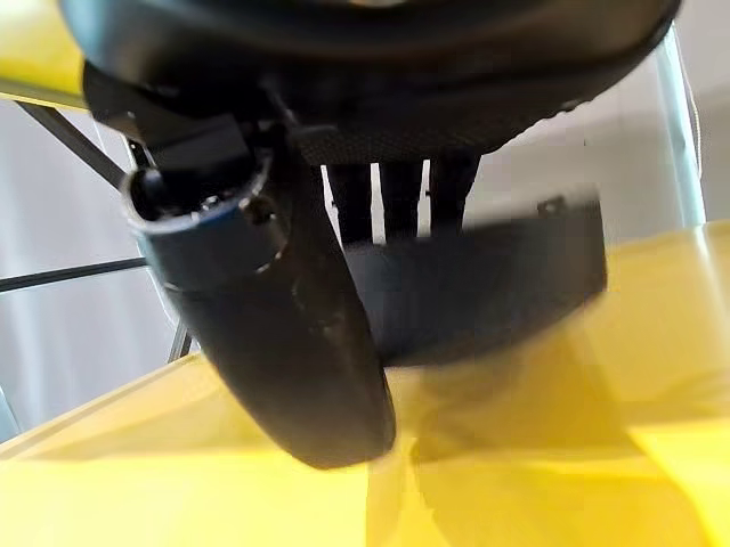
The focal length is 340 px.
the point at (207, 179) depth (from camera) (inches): 2.2
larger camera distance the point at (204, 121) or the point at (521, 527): point at (521, 527)
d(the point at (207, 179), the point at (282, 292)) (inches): 0.9
